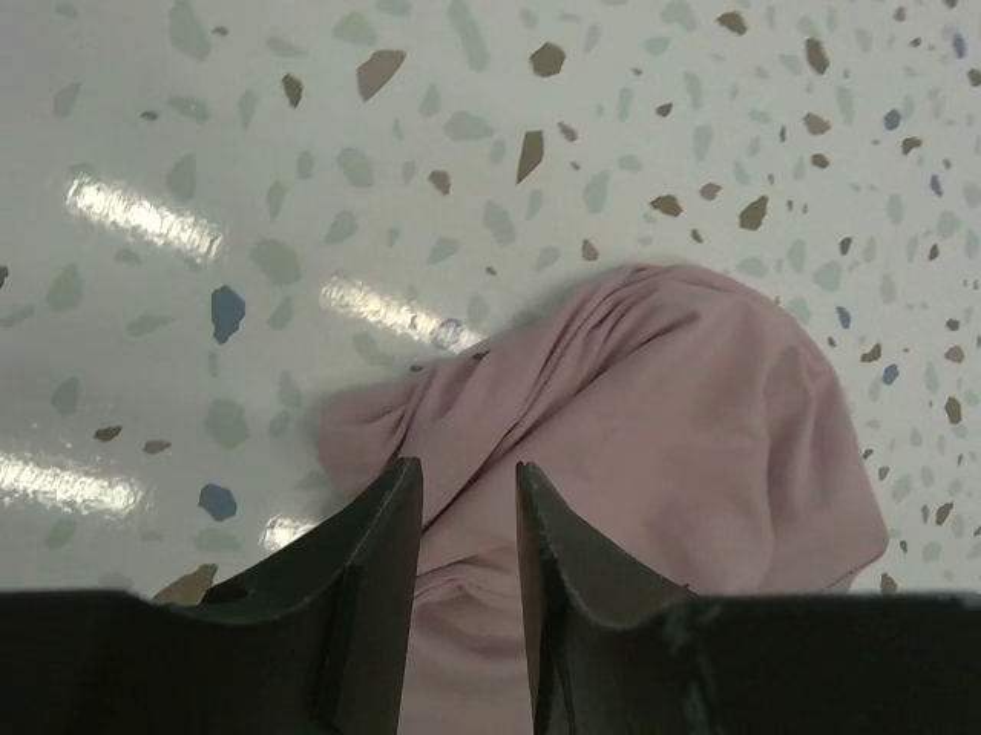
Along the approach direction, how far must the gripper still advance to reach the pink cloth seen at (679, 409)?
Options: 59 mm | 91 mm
91 mm
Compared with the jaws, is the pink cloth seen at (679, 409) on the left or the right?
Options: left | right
right
